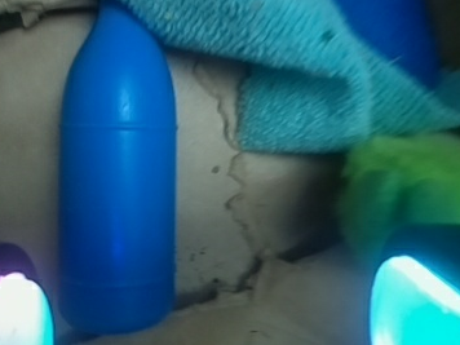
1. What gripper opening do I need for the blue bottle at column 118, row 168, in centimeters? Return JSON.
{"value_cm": 3.2}
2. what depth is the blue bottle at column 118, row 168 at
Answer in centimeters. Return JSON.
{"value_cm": 11.3}
